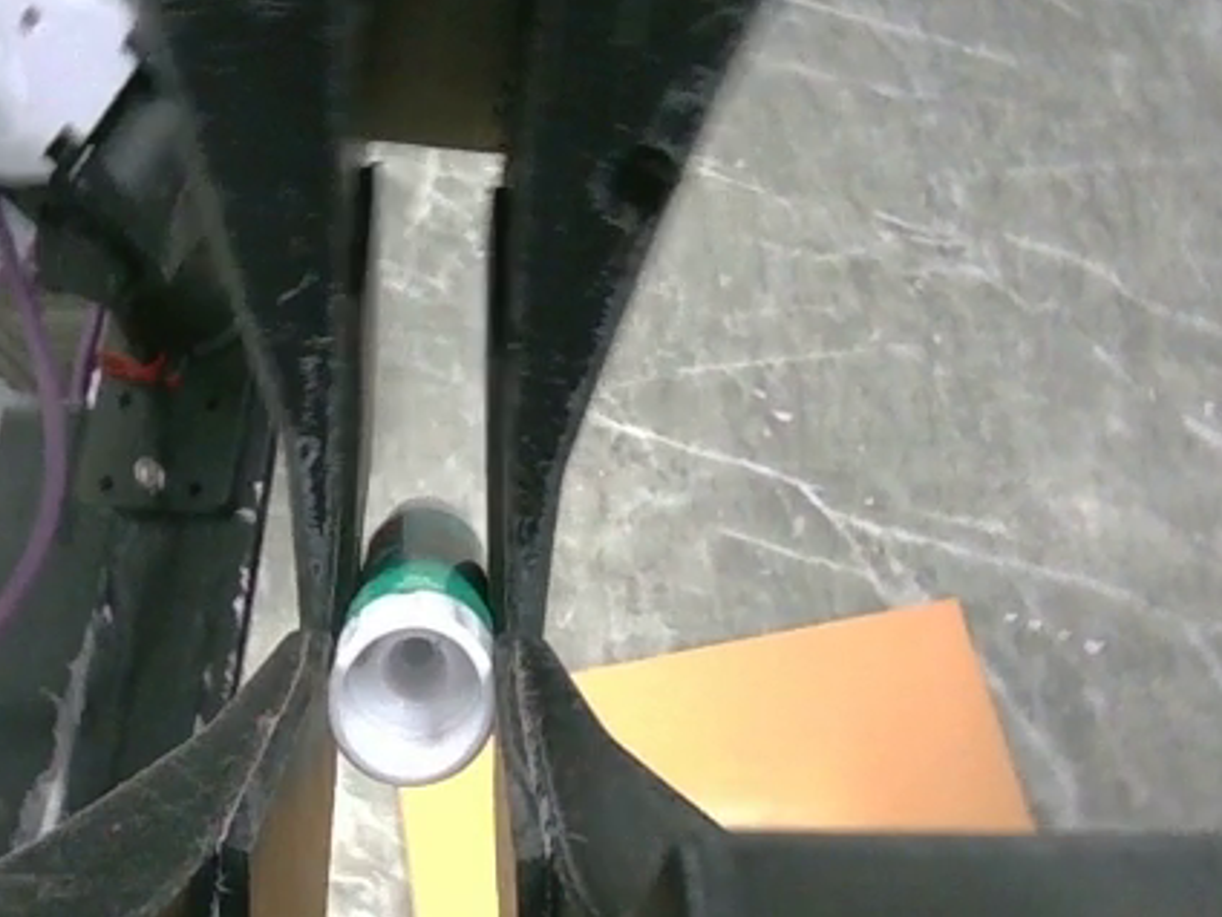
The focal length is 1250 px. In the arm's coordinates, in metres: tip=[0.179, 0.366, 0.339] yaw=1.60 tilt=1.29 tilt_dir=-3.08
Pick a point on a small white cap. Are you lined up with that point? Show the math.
Small white cap: pixel (410, 670)
Spot straight below the gripper: (424, 664)
Error right in the picture ~ 0.000 m
Error up in the picture ~ -0.002 m
Picture right, in the arm's axes = (cos(yaw), sin(yaw)) = (cos(1.60), sin(1.60)) = (-0.029, 1.000)
Picture up, in the arm's axes = (-sin(yaw), cos(yaw)) = (-1.000, -0.029)
Move = error right * picture right + error up * picture up = 0.000 * (-0.029, 1.000) + (-0.002) * (-1.000, -0.029) = (0.002, 0.000) m
New position = tip + move = (0.179, 0.366) + (0.002, 0.000) = (0.181, 0.366) m
Distance to move = sqrt(0.002**2 + 0.000**2) = 0.002 m
Lined up (within 0.02 m)? 0.002 < 0.02, so yes
